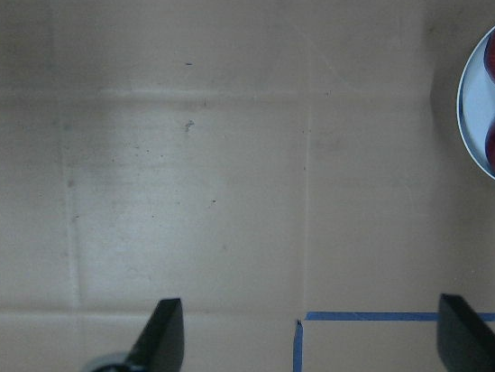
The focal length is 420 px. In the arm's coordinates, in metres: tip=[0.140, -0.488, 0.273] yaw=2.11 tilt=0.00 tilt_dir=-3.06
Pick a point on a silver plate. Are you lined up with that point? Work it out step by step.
Silver plate: at (469, 109)
Going straight down, the gripper lands at: (290, 187)
Offset right in the picture ≈ 0.175 m
Offset up in the picture ≈ 0.074 m
Picture right, in the arm's axes = (cos(yaw), sin(yaw)) = (cos(2.11), sin(2.11)) = (-0.513, 0.858)
Picture up, in the arm's axes = (-sin(yaw), cos(yaw)) = (-0.858, -0.513)
Move = offset right · picture right + offset up · picture up = 0.175 · (-0.513, 0.858) + 0.074 · (-0.858, -0.513) = (-0.153, 0.112) m
New position = tip + move = (0.140, -0.488) + (-0.153, 0.112) = (-0.013, -0.376) m
Length of the move = √((-0.153)² + 0.112²) = 0.190 m
Lined up (within 0.02 m)? 0.190 ≥ 0.02, so no
